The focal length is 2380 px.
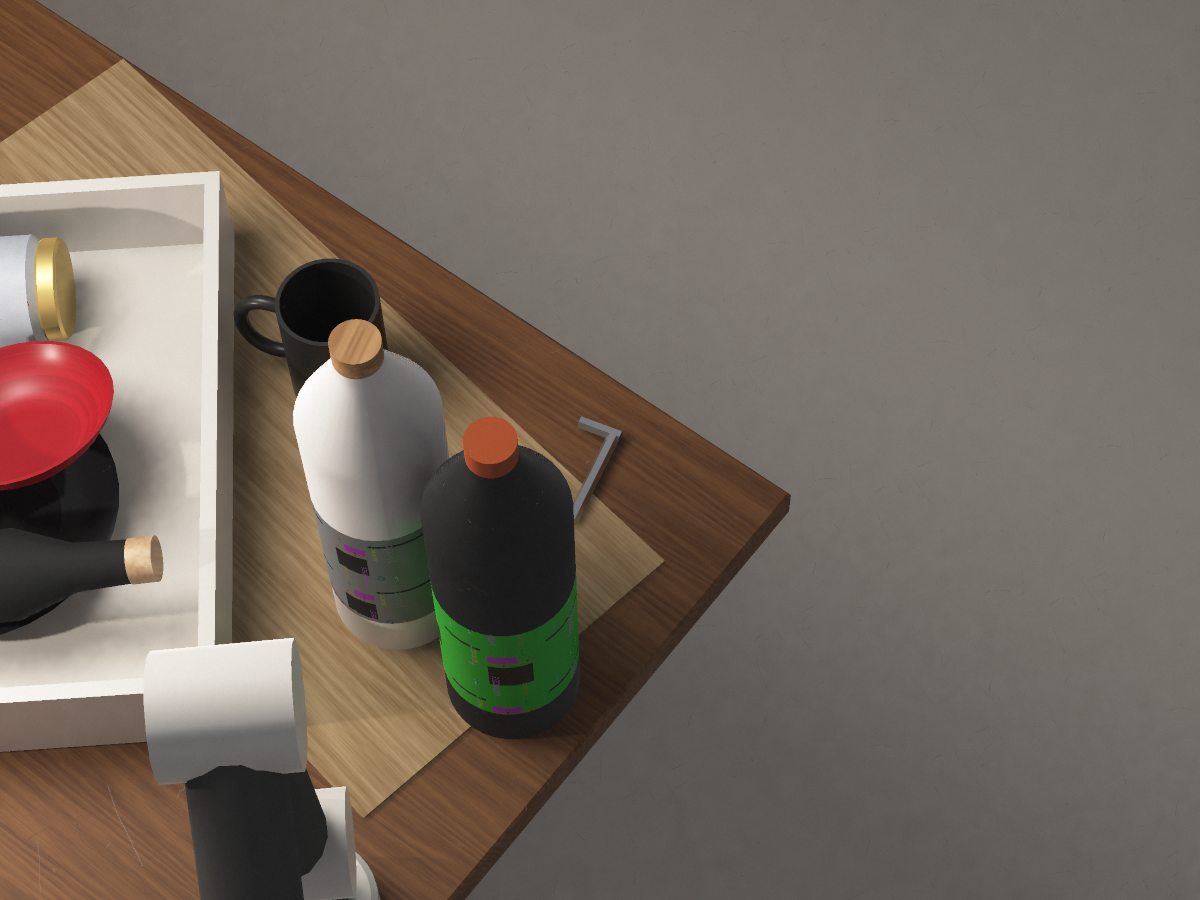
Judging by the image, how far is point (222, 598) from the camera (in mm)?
1551

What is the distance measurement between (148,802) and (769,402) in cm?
126.0

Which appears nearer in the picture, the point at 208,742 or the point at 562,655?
the point at 208,742

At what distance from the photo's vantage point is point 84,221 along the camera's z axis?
67.20 inches

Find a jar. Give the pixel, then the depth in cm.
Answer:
(35, 290), 164.0 cm

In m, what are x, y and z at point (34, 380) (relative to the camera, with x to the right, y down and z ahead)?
(-0.386, -0.047, 1.624)

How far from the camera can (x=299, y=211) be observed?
5.776 ft

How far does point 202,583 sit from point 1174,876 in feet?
4.075

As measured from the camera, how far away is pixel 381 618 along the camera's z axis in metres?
1.539

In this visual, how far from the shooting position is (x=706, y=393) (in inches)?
105.03

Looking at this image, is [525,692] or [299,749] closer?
[299,749]

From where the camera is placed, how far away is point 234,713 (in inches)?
43.70

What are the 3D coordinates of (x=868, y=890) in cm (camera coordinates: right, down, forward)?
(26.8, 44.0, 237.7)

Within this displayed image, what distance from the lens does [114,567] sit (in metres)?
1.513

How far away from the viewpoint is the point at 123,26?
2939 millimetres

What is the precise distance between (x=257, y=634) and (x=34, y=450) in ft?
0.631

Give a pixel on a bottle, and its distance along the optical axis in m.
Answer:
(503,582), 1.352 m

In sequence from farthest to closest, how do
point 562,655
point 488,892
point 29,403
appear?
1. point 488,892
2. point 29,403
3. point 562,655

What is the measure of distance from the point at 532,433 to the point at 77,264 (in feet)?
1.186
